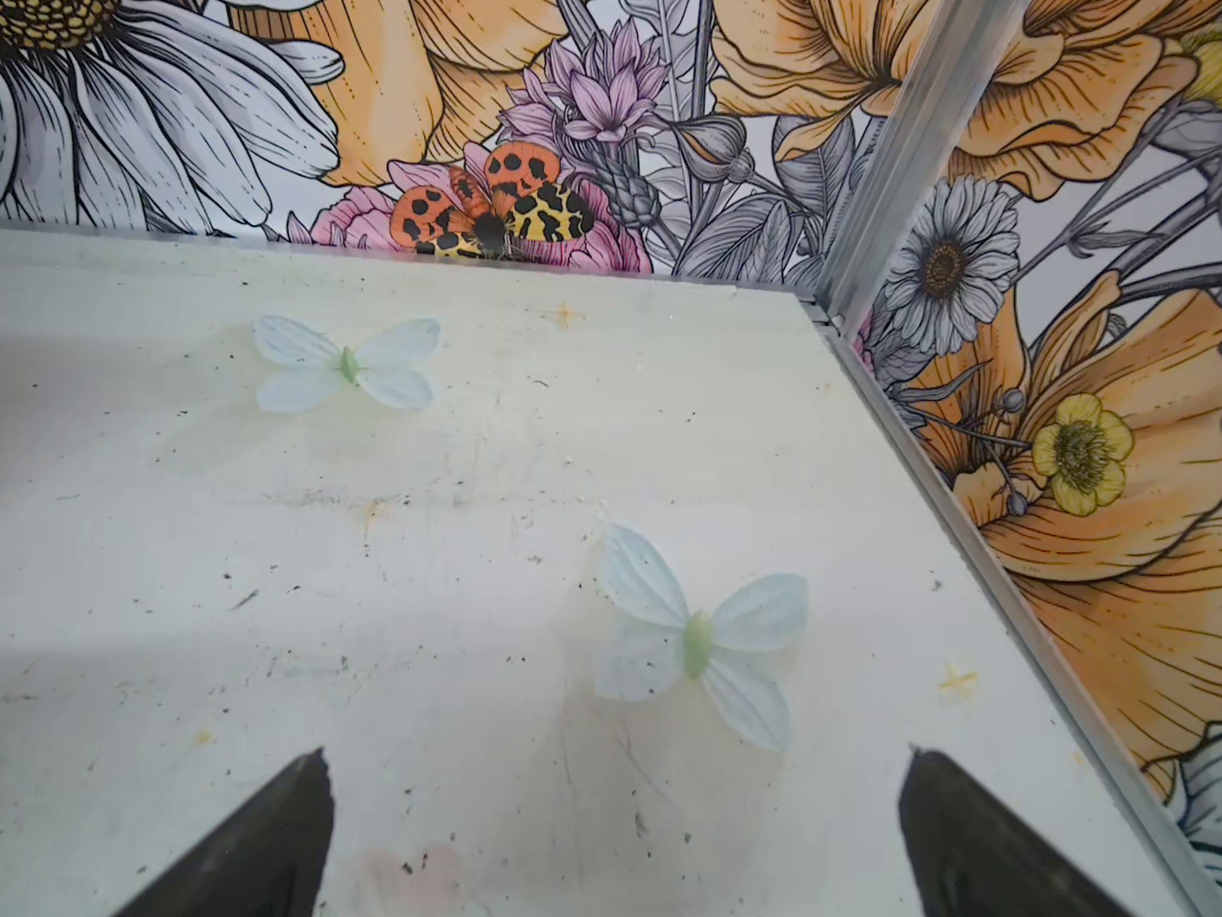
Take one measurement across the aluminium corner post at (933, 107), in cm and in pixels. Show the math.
Real size ≈ 5.1 cm
Edge pixels: (901, 92), (967, 124)
Size in the image = √((967 - 901)² + (124 - 92)²) = 73 px
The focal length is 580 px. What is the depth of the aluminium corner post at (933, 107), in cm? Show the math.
Distance from the camera = focal length × real size / size in the image = 580 × 5.1 / 73 = 40.5 cm
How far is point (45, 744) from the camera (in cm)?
19.0
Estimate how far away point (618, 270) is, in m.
0.503
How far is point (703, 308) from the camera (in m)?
0.447
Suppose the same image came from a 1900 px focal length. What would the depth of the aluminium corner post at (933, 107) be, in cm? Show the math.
Distance from the camera = focal length × real size / size in the image = 1900 × 5.1 / 73 = 132.7 cm
